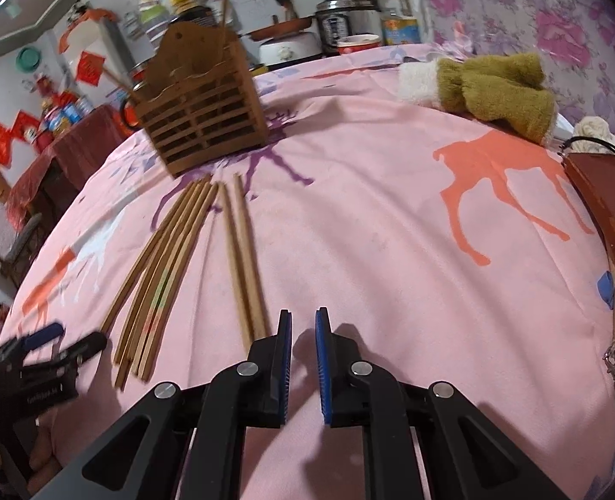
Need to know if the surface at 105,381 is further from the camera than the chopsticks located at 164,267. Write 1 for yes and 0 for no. 0
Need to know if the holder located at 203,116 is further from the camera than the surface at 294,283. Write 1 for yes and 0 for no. 1
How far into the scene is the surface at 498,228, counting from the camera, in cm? Looks like 13.8 cm.
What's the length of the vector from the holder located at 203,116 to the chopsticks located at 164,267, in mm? ~182 mm
